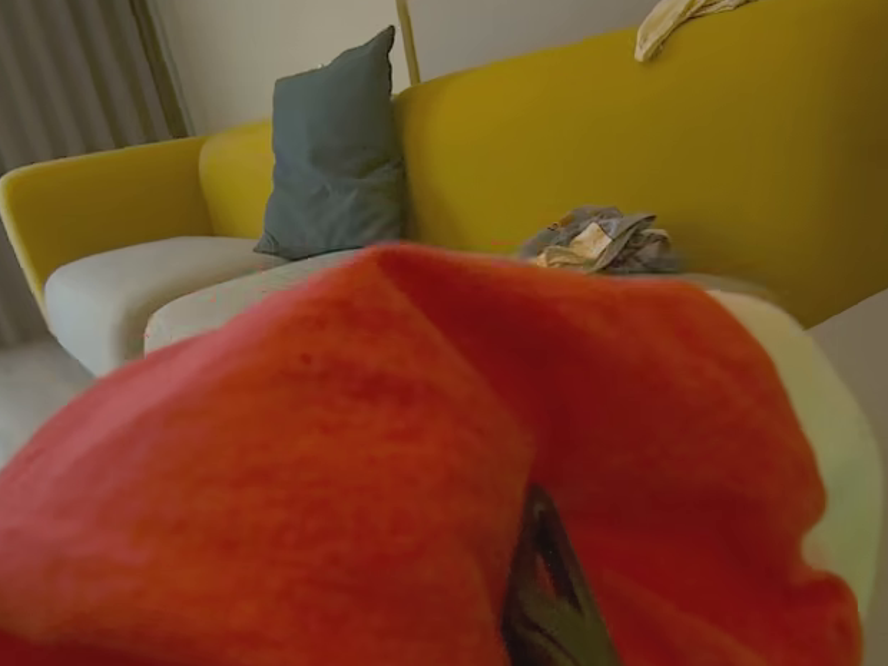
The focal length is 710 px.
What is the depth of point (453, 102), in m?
1.29
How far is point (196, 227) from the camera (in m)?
2.40
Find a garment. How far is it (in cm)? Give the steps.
Location: (596, 241)
Edges: (529, 239), (669, 239)
Span in the image = 669 - 529 = 140 px
Physical span ≈ 18.3 cm
Depth = focal length × physical span / span in the image = 710 × 18.3 / 140 = 92.8 cm
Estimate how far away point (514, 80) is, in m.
1.18
